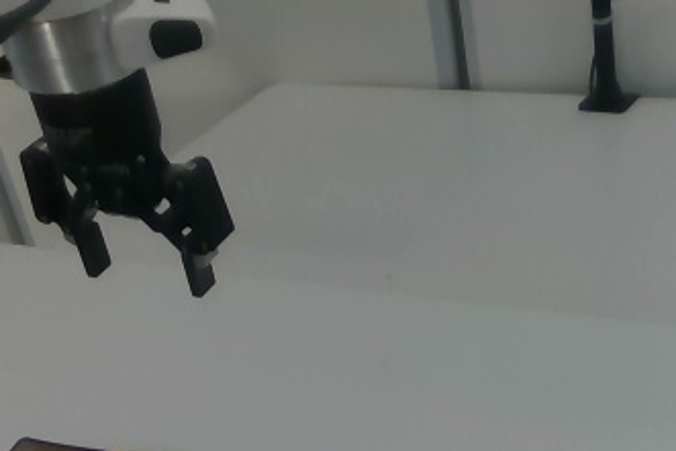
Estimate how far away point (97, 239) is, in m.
0.907
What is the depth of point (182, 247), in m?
0.849
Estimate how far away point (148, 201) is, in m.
0.837
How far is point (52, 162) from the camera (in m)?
0.861
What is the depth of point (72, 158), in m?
0.801
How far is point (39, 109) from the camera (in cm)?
78.8
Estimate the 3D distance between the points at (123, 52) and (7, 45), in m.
0.070
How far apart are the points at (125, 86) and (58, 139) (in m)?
0.056
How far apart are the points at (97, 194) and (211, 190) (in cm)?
8.6
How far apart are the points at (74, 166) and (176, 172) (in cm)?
6.5
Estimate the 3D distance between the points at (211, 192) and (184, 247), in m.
0.045
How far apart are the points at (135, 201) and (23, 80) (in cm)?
10.7
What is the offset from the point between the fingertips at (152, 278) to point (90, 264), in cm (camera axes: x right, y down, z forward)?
-4.5, -1.1, 0.2
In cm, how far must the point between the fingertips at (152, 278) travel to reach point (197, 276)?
5.2
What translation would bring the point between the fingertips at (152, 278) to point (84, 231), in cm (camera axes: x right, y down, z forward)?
-4.7, -3.3, -0.9
